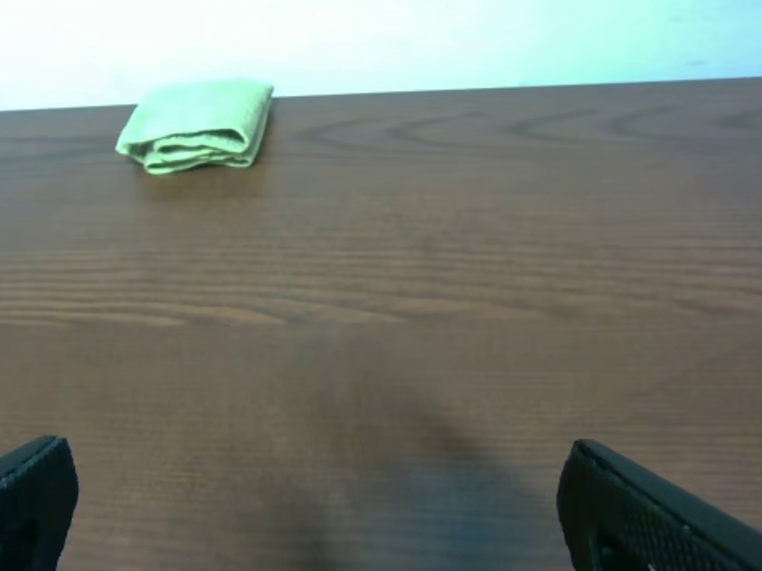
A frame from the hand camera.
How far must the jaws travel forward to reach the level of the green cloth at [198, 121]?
The green cloth: 0.403 meters.

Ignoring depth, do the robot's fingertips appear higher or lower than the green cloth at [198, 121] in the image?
In the image, the robot's fingertips appear lower than the green cloth at [198, 121].

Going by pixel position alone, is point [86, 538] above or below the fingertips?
Point [86, 538] appears below the fingertips in the picture.

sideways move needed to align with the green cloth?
0.100 meters left.

